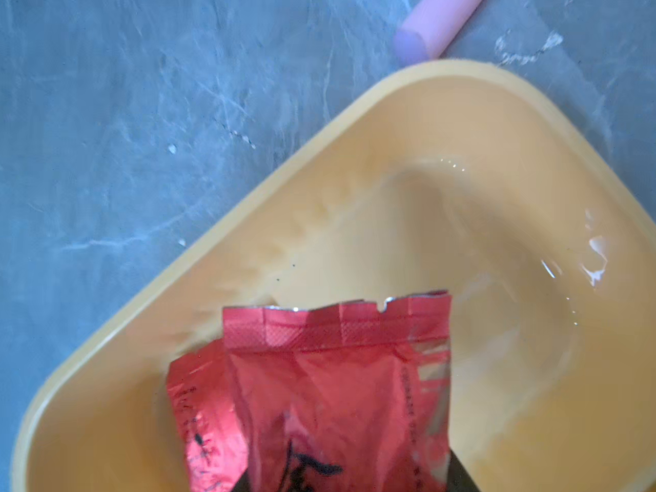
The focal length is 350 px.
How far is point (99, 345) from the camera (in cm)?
12.9
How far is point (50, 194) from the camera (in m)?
0.199
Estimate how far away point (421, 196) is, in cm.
18.7
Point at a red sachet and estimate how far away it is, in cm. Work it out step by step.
Pixel: (337, 373)
Edges: (244, 433), (447, 433)
Span in the image = 447 − 244 = 203 px
Real span ≈ 4.4 cm
Depth = focal length × real span ÷ span in the image = 350 × 4.4 ÷ 203 = 7.6 cm
